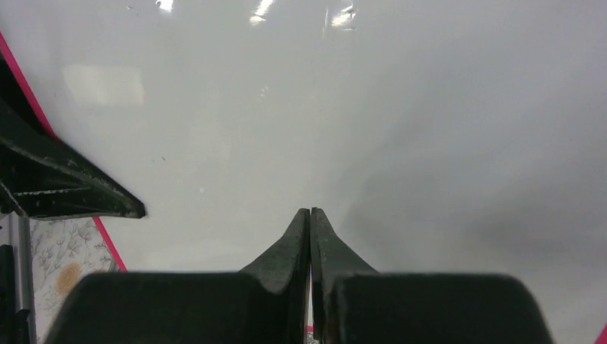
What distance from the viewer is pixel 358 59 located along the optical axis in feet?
0.468

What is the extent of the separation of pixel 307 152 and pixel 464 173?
7.9 cm

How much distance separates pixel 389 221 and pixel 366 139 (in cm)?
5.1

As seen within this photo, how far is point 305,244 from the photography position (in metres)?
0.103

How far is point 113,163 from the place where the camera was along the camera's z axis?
22.3cm

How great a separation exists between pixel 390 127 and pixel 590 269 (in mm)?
131

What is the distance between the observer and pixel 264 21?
5.83 inches

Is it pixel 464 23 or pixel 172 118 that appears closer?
pixel 464 23

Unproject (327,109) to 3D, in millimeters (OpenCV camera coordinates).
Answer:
(12, -31, 159)

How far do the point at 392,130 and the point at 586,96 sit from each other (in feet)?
0.254

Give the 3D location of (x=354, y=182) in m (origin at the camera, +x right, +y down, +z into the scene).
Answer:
(0.027, 0.005, 0.174)

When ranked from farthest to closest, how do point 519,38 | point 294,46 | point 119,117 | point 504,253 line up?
point 119,117 → point 504,253 → point 294,46 → point 519,38

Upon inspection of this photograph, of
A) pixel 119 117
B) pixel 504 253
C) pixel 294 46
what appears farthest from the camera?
pixel 119 117

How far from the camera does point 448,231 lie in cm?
17.6

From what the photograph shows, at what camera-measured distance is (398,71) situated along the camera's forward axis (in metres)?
0.141

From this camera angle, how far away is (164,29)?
0.165m

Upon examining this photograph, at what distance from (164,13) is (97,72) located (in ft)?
0.206

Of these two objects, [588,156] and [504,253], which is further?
[504,253]

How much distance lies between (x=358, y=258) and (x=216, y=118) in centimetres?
12.4

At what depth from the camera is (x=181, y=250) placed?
24.9cm

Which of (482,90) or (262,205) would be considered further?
(262,205)

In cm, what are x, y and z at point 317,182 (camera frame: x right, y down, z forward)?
(0.8, 0.6, 18.1)

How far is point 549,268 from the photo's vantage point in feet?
0.555
